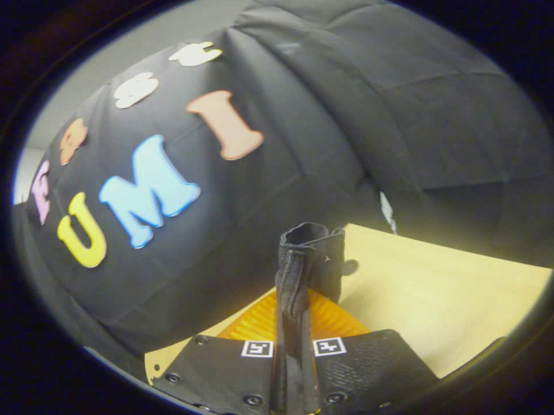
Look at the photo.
Could you estimate how far the spot at pixel (177, 156) is from the camera? -> 524 mm
Could you estimate how far the spot at pixel (222, 182) is from the camera? -> 575 mm
Could you estimate how far the spot at pixel (337, 142) is from the camera? -> 637 mm
Could you estimate how far the spot at pixel (134, 181) is from the camera? -> 481 mm
Could you estimate how far the spot at pixel (213, 193) is from the camera? -> 564 mm
Could you estimate how far the spot at pixel (153, 262) is from the camera? -> 516 mm
